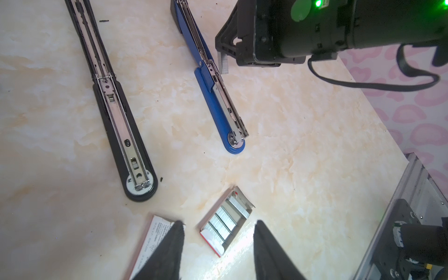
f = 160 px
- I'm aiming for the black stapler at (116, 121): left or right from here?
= left
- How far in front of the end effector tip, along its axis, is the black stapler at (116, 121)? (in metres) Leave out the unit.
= 0.108
